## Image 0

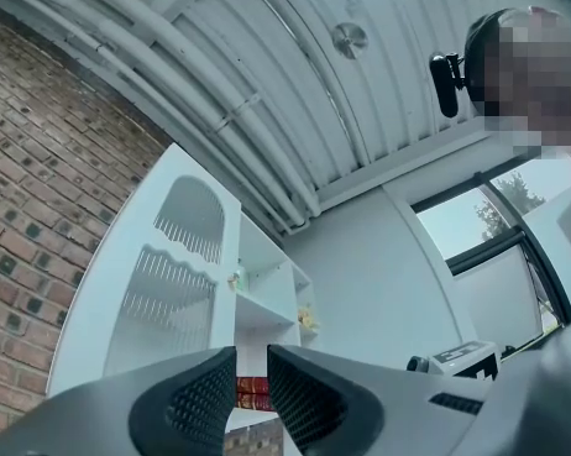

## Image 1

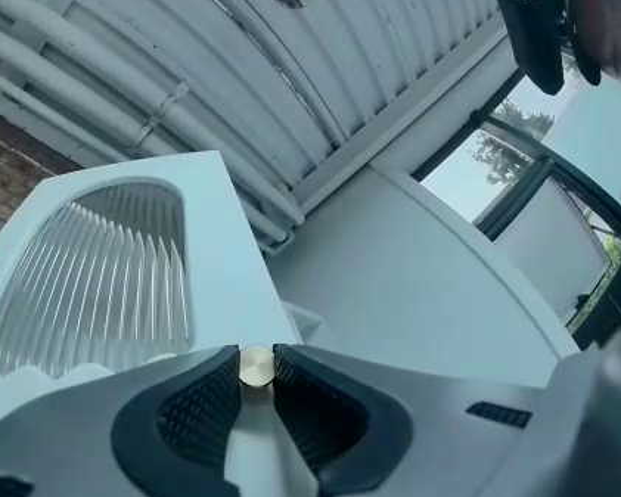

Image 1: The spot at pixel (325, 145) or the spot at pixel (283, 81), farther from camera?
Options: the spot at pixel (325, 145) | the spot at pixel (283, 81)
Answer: the spot at pixel (325, 145)
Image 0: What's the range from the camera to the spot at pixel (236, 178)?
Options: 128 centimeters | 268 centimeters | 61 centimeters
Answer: 128 centimeters
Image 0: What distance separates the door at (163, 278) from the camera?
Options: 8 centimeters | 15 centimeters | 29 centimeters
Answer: 29 centimeters
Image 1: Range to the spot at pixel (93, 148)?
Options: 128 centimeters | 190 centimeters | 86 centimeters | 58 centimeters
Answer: 58 centimeters
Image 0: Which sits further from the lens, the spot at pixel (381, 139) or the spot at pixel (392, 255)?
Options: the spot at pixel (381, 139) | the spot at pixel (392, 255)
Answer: the spot at pixel (381, 139)
